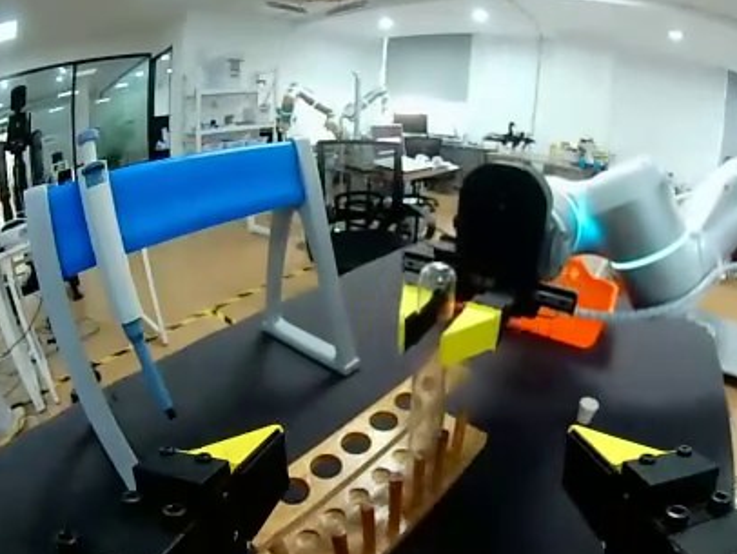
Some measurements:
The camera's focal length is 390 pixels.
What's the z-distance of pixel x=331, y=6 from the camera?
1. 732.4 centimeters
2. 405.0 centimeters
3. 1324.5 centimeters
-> 2.
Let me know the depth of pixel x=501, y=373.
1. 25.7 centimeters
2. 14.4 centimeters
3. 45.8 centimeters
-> 3.
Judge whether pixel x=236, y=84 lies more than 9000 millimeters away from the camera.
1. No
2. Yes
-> 1.
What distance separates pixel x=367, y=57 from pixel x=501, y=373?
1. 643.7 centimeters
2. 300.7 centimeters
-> 1.
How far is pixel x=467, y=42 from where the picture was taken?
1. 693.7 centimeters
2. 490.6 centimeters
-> 2.
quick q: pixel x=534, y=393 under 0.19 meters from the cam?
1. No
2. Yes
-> 1.
